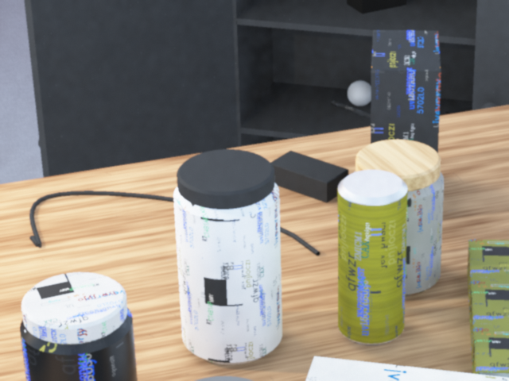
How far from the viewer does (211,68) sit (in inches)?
85.03

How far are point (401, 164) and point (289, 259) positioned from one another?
0.155 meters

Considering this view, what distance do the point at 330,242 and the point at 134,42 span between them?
800 mm

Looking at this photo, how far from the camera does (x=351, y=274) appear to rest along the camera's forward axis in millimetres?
1135

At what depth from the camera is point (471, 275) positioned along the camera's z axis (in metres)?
1.193

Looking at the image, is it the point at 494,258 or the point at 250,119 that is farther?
the point at 250,119

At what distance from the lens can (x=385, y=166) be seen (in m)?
1.185

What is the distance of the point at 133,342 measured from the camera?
0.994 meters

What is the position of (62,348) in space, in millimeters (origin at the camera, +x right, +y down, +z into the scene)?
(-125, 104, 959)

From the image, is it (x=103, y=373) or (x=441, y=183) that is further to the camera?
(x=441, y=183)

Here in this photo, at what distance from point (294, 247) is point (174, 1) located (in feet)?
2.738

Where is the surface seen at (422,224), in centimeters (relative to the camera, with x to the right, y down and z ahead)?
(13.6, 2.7, 119.1)

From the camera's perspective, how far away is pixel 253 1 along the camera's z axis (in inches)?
87.36

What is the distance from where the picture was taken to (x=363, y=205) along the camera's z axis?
110.1 cm

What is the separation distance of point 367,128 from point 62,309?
24.10 inches

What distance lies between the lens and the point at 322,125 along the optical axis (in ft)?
7.356

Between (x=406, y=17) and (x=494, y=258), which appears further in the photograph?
(x=406, y=17)

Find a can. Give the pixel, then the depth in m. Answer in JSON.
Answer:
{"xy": [371, 256], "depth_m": 1.120}
